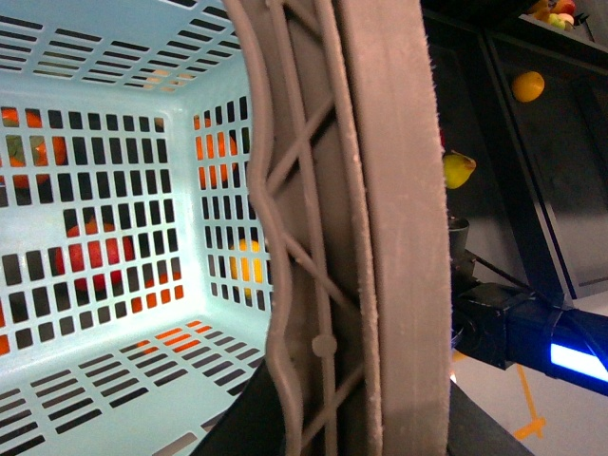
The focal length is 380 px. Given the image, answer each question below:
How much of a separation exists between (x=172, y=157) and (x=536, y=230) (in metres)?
0.873

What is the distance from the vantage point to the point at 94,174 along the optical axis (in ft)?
0.995

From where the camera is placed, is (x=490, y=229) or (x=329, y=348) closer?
(x=329, y=348)

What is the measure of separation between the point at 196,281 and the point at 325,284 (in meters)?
0.311

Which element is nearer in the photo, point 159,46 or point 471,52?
point 159,46

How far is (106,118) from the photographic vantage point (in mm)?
303

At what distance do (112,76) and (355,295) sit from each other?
27.8 centimetres

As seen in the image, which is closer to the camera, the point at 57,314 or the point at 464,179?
the point at 57,314

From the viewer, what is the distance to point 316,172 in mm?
72

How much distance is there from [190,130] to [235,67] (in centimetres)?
7.8

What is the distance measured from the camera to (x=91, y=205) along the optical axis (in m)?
0.302

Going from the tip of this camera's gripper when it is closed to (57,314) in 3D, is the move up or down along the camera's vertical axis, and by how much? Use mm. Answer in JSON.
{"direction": "down", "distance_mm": 43}

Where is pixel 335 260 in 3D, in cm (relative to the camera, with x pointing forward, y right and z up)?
(7.2, 0.6, -0.5)

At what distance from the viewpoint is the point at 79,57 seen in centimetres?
23.6

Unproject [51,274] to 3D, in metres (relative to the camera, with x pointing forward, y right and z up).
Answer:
(0.285, -0.191, -0.032)

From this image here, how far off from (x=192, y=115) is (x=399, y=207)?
29.5 centimetres

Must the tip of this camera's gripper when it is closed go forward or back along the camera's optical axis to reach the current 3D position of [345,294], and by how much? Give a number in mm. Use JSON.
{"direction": "back", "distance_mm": 30}

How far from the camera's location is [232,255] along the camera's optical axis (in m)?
0.331

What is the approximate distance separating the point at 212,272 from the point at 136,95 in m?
0.163

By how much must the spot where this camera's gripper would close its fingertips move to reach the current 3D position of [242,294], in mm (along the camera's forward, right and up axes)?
(229, -62, -33)

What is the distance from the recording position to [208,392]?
0.256 m

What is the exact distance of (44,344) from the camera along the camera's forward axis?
0.933 feet

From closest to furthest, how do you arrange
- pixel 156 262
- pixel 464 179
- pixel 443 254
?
pixel 443 254 < pixel 156 262 < pixel 464 179

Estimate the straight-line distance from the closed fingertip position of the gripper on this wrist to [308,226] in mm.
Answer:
38

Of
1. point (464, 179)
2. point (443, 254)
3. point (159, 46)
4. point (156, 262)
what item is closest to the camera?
point (443, 254)

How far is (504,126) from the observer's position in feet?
3.084

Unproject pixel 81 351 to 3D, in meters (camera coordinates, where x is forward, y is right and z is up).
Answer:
(0.298, -0.176, -0.095)
